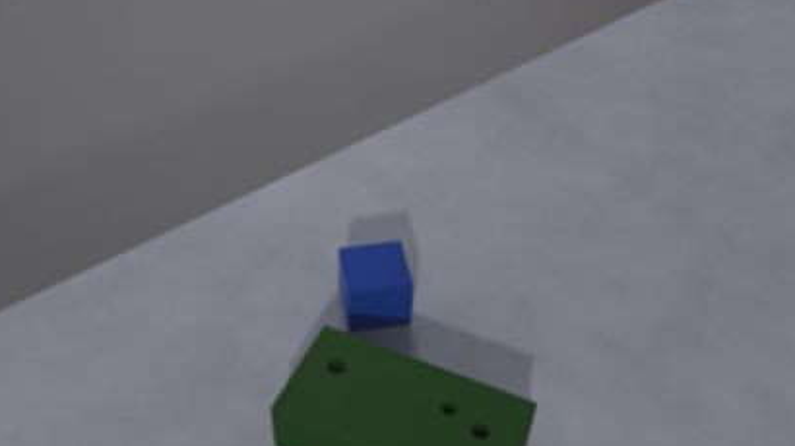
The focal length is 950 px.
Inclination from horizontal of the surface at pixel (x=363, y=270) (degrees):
0
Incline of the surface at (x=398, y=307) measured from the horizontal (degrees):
90
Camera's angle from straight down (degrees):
47
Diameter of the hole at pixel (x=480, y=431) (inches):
0.3
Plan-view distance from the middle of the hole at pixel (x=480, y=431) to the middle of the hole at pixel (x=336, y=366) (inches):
2.4
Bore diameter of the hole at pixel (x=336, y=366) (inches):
0.3
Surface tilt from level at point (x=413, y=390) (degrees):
0
